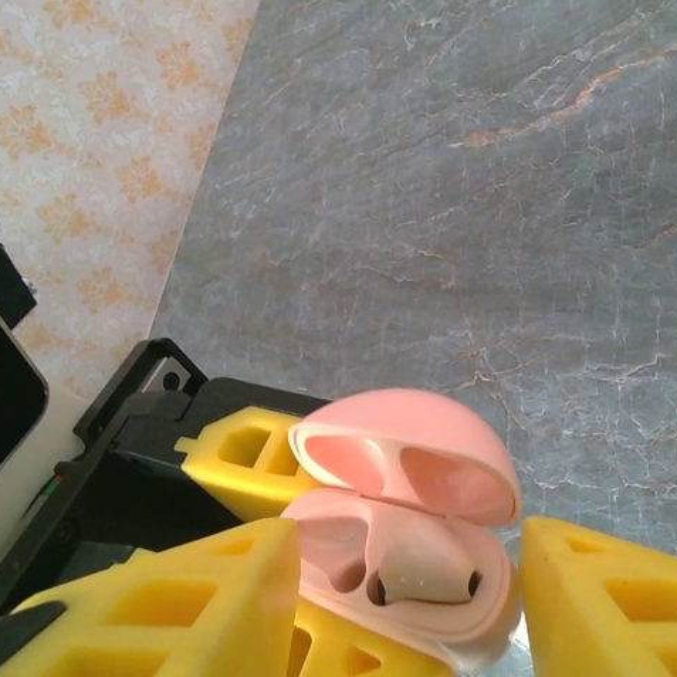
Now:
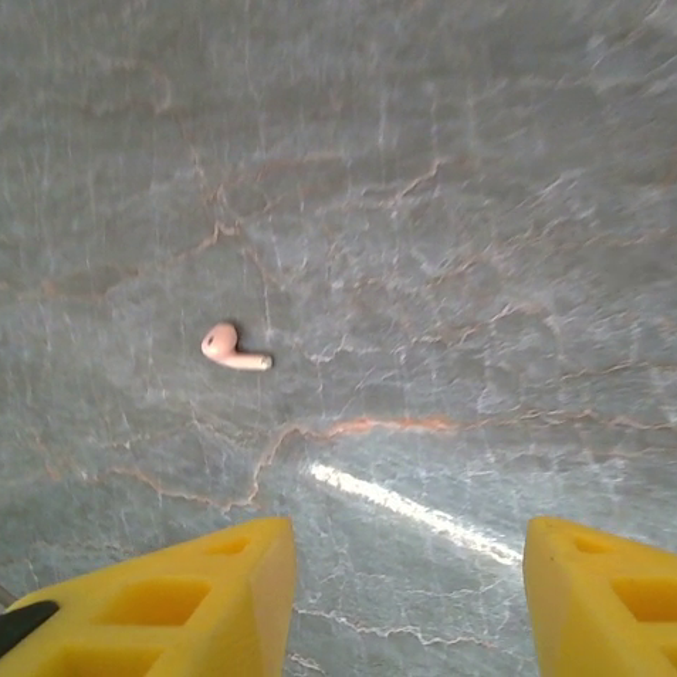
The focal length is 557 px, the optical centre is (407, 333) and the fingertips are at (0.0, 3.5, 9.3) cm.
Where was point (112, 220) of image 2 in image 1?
[395, 357]
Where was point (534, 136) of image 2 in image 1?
out of view
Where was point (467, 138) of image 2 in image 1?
out of view
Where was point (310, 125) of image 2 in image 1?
[559, 314]
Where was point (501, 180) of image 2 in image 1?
out of view
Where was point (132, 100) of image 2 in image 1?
[426, 276]
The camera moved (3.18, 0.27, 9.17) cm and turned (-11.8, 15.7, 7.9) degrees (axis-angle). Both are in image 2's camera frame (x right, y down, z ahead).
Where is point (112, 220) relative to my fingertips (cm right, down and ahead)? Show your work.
In image 1: (395, 357)
Lens distortion: small
Without the rotation = (395, 357) rotated by (11.8, -15.7, -7.9) degrees = (232, 252)
Disparity in x = 232 − 112 = 120 px
Pixels from centre = 232 − 407 = -175 px
Depth = (focal length × move right − pixels from centre × move ahead) ÷ disparity = (557 × 3.18 − (-175) × 9.17) ÷ 120 = (1771.26 − (-1604.75)) ÷ 120 = 3376.01 ÷ 120 = 28.1 cm
Right of the camera = (x − centre x) × depth ÷ focal length = (112 − 407) × 28.1 ÷ 557 = -14.9 cm
Down from the camera = (y − centre y) × depth ÷ focal length = (220 − 333) × 28.1 ÷ 557 = -5.7 cm
Offset = (right, down, depth) − fingertips = (-14.9, -5.7, 28.1) − (0.0, 3.5, 9.3) = (-14.9, -9.2, 18.8) cm
Between the fingers? no
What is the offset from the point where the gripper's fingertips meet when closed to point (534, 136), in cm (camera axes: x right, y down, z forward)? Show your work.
In image 1: out of view, so can't triangulate
Depth by eye ≈ 18.8 cm
Right of the camera = (x − centre x) × depth ÷ focal length = (534 − 407) × 18.8 ÷ 557 = 4.3 cm
Down from the camera = (y − centre y) × depth ÷ focal length = (136 − 333) × 18.8 ÷ 557 = -6.6 cm
Offset = (right, down, depth) − fingertips = (4.3, -6.6, 18.8) − (0.0, 3.5, 9.3) = (4.3, -10.1, 9.5) cm
Between the fingers? no
